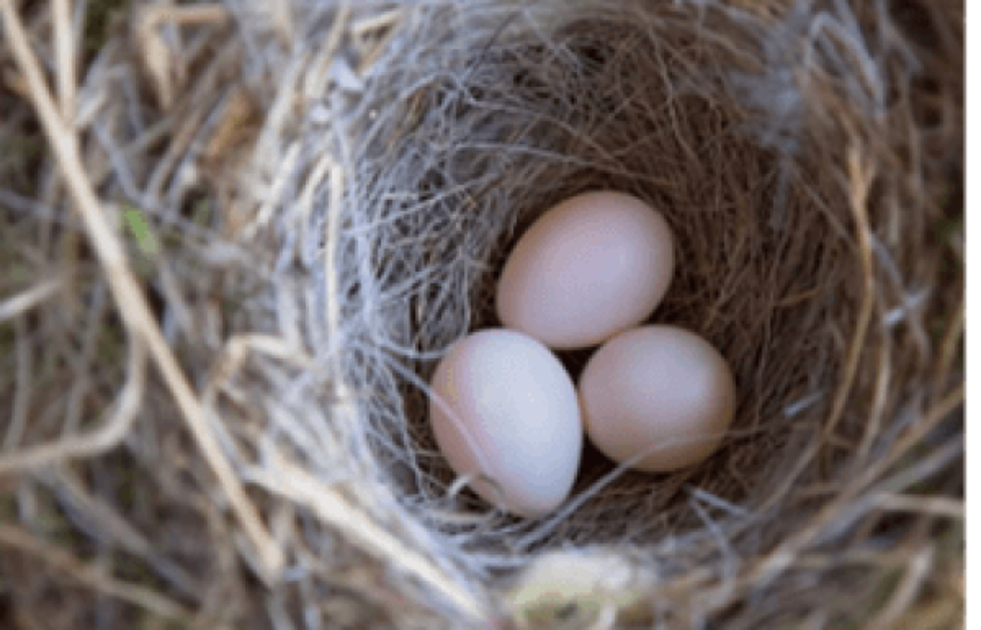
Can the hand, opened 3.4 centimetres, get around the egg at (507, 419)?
Yes
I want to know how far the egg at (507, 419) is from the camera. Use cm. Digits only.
12.2
